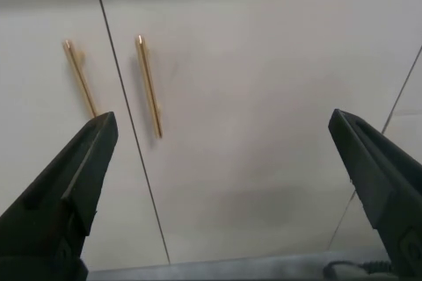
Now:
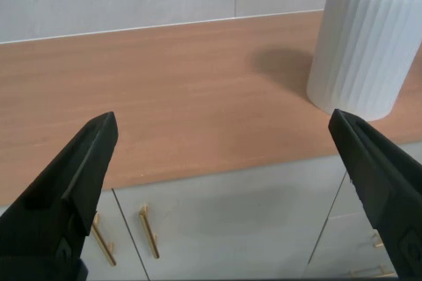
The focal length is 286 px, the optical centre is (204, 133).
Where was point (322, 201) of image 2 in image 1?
[396, 69]
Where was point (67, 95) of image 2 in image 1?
out of view
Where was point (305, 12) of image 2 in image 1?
out of view
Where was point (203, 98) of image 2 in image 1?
out of view
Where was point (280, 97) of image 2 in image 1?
out of view
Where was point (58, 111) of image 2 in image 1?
out of view
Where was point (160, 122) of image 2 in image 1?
out of view
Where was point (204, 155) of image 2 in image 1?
out of view
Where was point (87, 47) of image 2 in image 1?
out of view
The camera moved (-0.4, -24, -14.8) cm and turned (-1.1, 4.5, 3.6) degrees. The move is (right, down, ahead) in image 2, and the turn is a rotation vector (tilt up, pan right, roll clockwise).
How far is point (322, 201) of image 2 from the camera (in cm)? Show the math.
Same point in image 1: (396, 69)
Lens distortion: small
With the camera's turn undone = (396, 69) rotated by (1.1, -4.5, -3.6) degrees = (362, 56)
Parallax in y = 56 - 201 = -145 px
Pixels from centre = 56 - 133 = -77 px
Depth = (focal length * move down - pixels from centre * move ahead) / parallax = (286 * (-24) - (-77) * (-14.8)) / (-145) = (-6864 - 1139.6) / (-145) = -8003.6 / (-145) = 55.2 cm
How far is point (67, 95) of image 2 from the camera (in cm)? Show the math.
Same point in image 1: out of view, so can't triangulate
Estimated depth ~ 56.3 cm
